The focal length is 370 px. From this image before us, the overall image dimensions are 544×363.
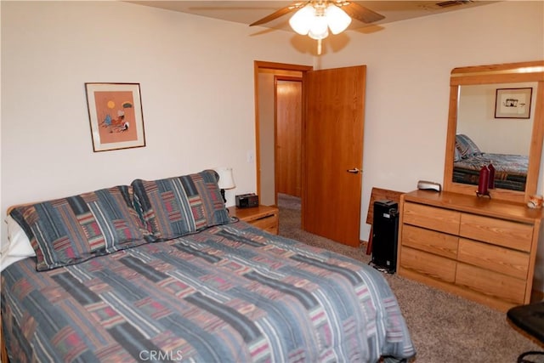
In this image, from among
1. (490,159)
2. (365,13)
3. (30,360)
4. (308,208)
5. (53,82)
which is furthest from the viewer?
(308,208)

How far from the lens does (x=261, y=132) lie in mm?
5484

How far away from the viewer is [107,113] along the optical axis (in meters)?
2.94

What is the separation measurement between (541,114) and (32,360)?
371cm

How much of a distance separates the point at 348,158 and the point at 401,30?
142 cm

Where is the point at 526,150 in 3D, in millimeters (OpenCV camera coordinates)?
(2084, -251, 3000)

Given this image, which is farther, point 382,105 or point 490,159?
point 382,105

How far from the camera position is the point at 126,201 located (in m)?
2.75

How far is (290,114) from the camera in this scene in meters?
6.51

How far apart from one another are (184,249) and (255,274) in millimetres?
681

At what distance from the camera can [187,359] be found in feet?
4.67

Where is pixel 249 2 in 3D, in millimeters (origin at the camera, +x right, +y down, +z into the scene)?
(-182, -1445, 2967)

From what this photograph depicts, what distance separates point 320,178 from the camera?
14.7 feet

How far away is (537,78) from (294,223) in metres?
3.24

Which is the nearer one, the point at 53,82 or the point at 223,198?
the point at 53,82

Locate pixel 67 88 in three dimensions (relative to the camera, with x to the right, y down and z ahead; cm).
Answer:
(-153, -69, 273)

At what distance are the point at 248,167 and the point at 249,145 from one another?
0.76ft

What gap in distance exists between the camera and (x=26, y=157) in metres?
2.61

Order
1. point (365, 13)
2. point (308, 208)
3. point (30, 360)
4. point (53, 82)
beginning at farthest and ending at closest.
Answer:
point (308, 208), point (53, 82), point (365, 13), point (30, 360)

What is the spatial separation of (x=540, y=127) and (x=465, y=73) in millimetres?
762

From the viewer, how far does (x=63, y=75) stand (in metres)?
2.71

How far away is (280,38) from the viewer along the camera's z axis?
4.11m
